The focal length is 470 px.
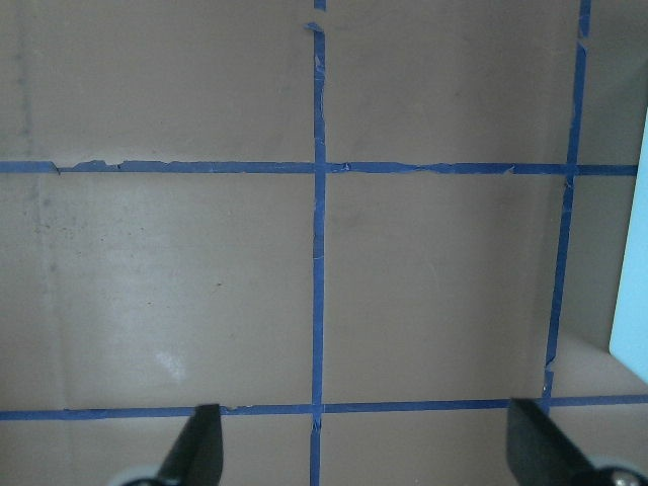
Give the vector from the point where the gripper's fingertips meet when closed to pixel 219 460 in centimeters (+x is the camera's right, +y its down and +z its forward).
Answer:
(-4.5, 0.7, -1.7)

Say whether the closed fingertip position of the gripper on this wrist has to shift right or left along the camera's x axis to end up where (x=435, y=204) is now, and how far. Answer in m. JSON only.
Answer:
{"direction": "right", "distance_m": 0.089}

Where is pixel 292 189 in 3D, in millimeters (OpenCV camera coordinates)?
(-35, -46, 430)

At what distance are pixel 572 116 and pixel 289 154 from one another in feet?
0.868

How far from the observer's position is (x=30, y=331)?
0.439 meters

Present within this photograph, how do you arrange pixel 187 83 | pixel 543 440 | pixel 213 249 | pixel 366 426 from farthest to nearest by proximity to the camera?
1. pixel 366 426
2. pixel 213 249
3. pixel 187 83
4. pixel 543 440

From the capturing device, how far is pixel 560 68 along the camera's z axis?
42.4 cm

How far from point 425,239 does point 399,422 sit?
193mm

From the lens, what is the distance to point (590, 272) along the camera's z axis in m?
0.464

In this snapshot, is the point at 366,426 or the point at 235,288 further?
the point at 366,426

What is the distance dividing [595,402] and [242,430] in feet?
1.216

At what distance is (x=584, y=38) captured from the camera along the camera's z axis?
1.380ft

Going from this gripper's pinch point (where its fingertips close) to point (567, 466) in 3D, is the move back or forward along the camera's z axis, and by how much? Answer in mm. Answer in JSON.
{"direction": "back", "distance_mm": 50}

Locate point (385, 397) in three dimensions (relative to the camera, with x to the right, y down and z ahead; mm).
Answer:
(56, 160, 476)

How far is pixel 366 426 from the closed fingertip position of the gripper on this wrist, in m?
0.348

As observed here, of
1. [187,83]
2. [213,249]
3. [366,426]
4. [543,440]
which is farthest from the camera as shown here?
[366,426]

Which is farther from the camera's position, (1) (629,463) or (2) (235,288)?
(1) (629,463)

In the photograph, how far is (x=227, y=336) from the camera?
453 mm

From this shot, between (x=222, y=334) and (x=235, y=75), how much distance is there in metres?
0.240

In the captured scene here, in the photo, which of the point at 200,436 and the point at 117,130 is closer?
the point at 200,436

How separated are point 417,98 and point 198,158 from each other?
0.668 feet

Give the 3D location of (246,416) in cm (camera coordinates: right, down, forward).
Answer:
(-8.4, 17.8, 47.0)

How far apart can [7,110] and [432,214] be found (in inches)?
15.25

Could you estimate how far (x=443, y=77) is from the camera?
41.9 cm

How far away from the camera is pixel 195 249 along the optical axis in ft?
1.426

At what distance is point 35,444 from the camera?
46.2 cm

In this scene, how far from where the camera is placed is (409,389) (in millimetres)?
476
